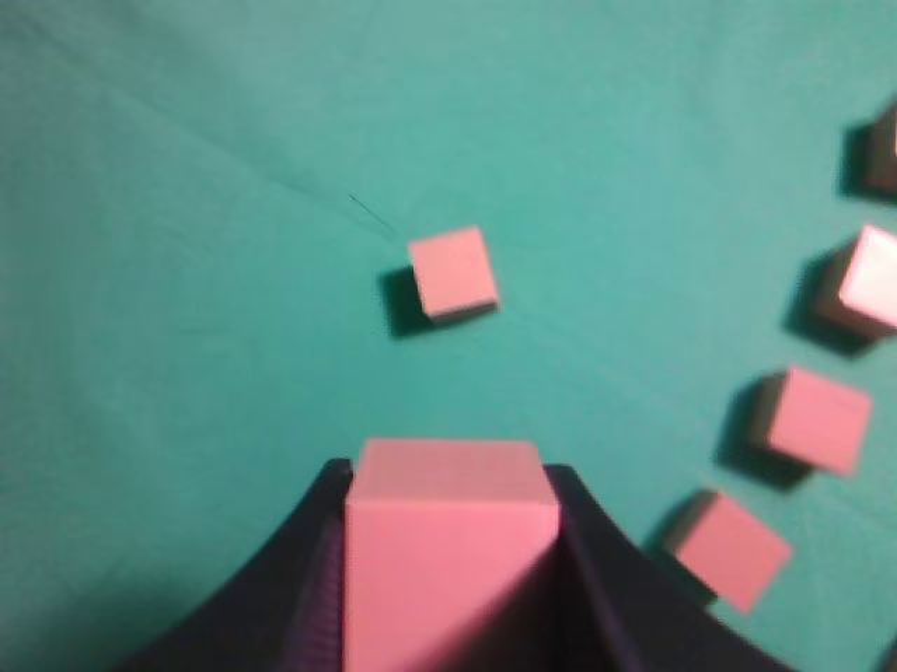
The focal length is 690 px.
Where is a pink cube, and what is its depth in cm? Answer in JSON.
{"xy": [718, 539], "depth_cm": 25.5}
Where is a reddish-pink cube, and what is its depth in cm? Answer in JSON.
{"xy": [858, 297], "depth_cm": 26.6}
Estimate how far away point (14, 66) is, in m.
0.35
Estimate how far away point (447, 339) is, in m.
0.30
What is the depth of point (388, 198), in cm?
31.5
